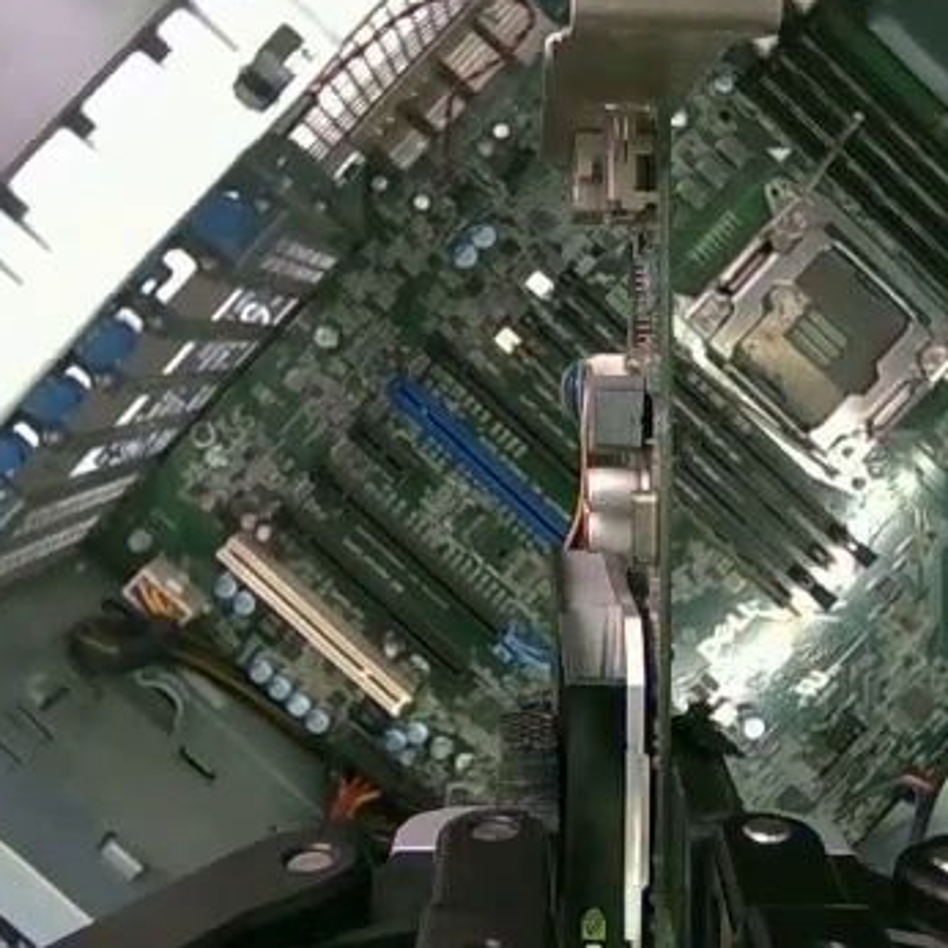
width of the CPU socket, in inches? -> 3.2
